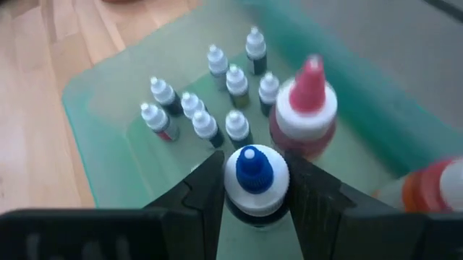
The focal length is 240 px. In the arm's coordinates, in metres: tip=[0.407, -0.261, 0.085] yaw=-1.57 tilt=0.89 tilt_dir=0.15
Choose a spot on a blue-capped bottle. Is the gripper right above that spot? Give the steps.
Blue-capped bottle: pixel (252, 180)
Spot straight below the gripper: (252, 169)
Offset right in the image ≈ 0.001 m
Offset up in the image ≈ -0.013 m
Image right, in the arm's axes = (cos(yaw), sin(yaw)) = (cos(-1.57), sin(-1.57)) = (0.001, -1.000)
Image up, in the arm's axes = (-sin(yaw), cos(yaw)) = (1.000, 0.001)
Move = offset right × image right + offset up × image up = 0.001 × (0.001, -1.000) + (-0.013) × (1.000, 0.001) = (-0.013, -0.001) m
Target = tip + move = (0.407, -0.261) + (-0.013, -0.001) = (0.394, -0.262) m
Distance to move = √((-0.013)² + (-0.001)²) = 0.013 m
Lined up (within 0.02 m)? 0.013 < 0.02, so yes
